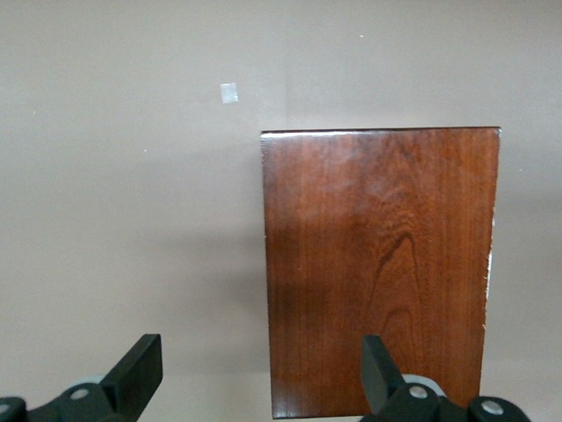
How far apart, point to point, are the spot at (1, 307) and the spot at (349, 382) (inches)?
Answer:
24.1 in
Estimate the distance from the camera to the spot at (284, 34). Give it in inches.
Answer:
21.0 in
Please identify which of the spot at (18, 178) and the spot at (381, 402) is nearest the camera.
Answer:
The spot at (381, 402)
Depth to the spot at (349, 382), please. Give it in inches.
Answer:
16.0 in
